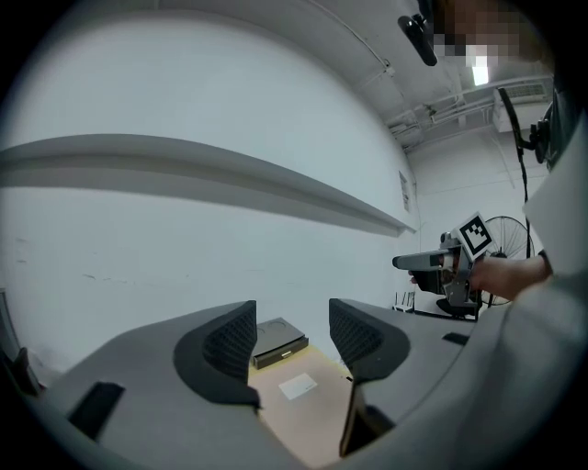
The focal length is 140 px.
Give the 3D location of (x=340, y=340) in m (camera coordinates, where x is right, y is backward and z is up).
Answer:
(0.031, -0.080, -0.074)

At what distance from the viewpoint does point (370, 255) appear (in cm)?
116.1

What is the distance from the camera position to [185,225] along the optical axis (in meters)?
0.442

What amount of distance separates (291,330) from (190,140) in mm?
815

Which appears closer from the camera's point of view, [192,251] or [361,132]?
[192,251]

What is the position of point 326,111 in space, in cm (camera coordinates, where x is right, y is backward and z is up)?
(19.9, -71.0, 78.4)

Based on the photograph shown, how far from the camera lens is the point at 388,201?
3.675 ft

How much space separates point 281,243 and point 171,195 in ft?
1.691

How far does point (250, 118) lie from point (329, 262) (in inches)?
33.34

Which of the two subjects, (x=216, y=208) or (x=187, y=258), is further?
(x=216, y=208)

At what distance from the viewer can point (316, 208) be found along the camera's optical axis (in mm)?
810

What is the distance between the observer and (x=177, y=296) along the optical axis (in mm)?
408

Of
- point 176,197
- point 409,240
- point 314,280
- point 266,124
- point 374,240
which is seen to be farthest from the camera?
point 409,240

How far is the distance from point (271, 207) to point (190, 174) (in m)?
0.378

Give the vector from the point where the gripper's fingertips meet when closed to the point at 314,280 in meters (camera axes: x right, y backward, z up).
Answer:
(0.103, -0.669, -0.222)

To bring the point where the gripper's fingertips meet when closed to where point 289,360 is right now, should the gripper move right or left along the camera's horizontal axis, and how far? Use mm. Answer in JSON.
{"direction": "left", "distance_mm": 29}

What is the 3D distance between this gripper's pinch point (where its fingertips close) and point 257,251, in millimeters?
525

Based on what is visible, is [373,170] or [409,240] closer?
[373,170]

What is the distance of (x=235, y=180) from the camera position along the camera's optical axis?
1.817ft

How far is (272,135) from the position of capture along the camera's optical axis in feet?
1.592

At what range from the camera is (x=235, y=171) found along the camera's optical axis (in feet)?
1.735

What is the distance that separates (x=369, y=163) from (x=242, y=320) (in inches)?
49.03

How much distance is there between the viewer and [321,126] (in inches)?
25.92

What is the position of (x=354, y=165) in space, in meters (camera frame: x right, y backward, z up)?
(0.380, -0.811, 0.441)

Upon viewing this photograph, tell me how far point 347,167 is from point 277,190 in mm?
456

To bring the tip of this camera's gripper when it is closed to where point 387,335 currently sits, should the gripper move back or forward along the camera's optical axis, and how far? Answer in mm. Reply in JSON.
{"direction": "back", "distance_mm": 65}

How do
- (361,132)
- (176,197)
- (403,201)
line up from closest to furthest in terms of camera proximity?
1. (176,197)
2. (361,132)
3. (403,201)
